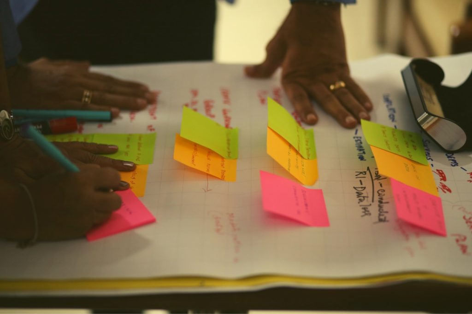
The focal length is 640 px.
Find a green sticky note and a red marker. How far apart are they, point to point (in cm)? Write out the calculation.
Green sticky note: at (123, 142), depth ≈ 73.8 cm
Red marker: at (55, 125), depth ≈ 75.1 cm
Offset in the image plane ≈ 8.5 cm
Depth offset = 75.1 - 73.8 = 1.3 cm
Straight-line distance = √(offset in the image plane² + depth offset²) = √(8.5² + 1.3²) = 8.6 cm
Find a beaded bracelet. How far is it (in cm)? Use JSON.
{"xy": [35, 221], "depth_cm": 60.4}
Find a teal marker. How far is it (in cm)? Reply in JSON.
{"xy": [62, 114], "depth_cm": 76.5}
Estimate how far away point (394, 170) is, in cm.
66.7
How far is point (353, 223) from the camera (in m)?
0.629
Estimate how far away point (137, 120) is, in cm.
78.1
